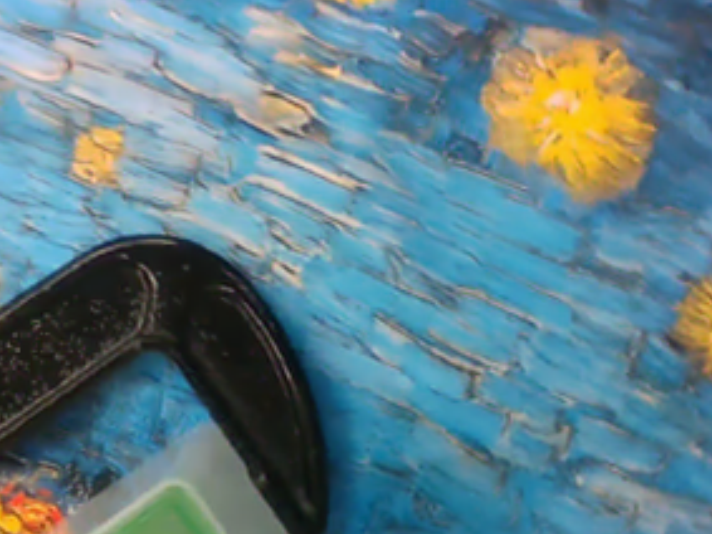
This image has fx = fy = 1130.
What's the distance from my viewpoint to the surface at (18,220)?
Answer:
432 millimetres from the camera.
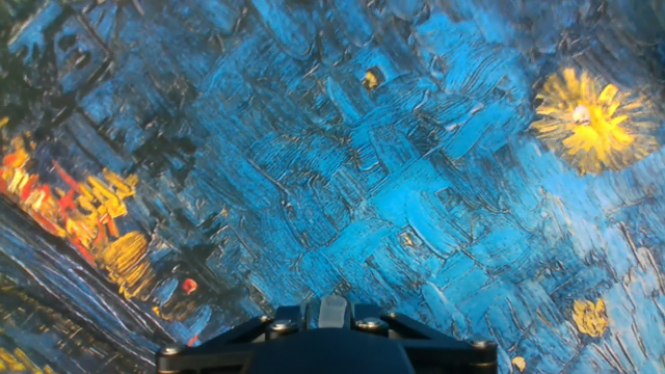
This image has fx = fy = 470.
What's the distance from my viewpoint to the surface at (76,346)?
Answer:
273 millimetres from the camera.
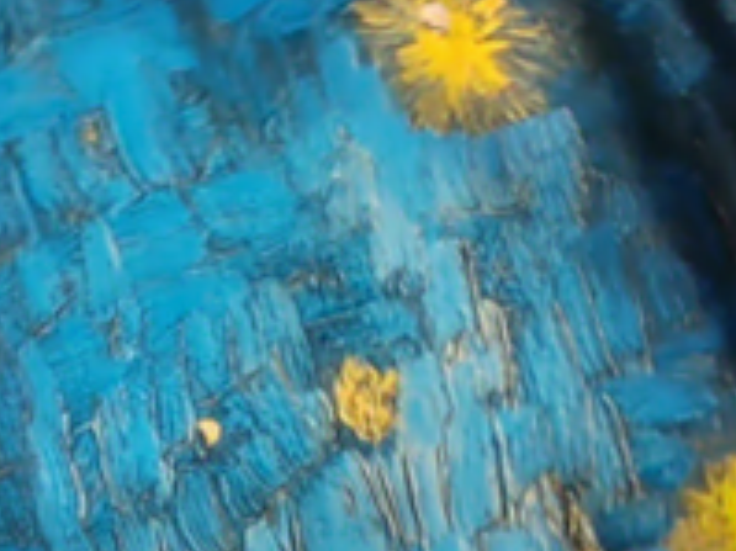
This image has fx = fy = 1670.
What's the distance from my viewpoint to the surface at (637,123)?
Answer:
524 millimetres from the camera.
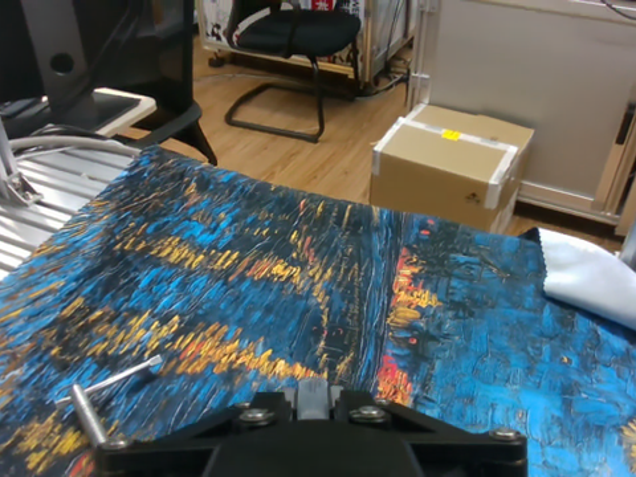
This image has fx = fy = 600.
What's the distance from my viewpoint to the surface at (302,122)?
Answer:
2995 millimetres from the camera.
